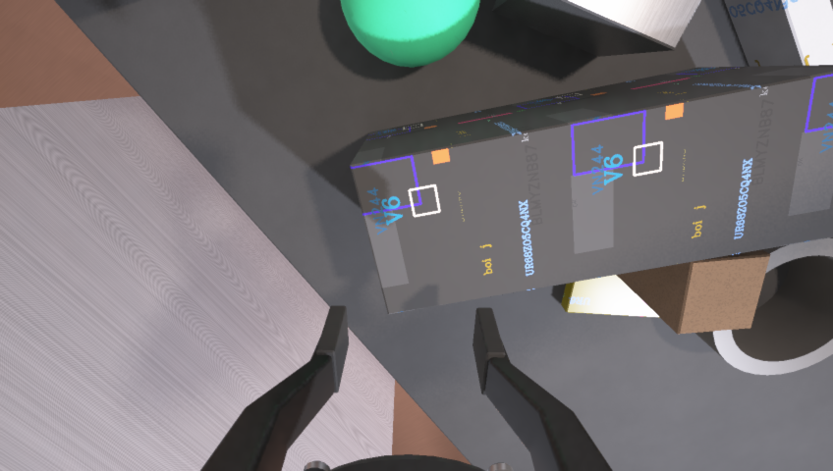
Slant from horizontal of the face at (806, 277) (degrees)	90
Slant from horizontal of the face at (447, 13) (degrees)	37
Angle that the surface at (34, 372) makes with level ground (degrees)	90
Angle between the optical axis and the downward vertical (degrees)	22
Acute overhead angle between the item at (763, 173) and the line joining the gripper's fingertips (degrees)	12
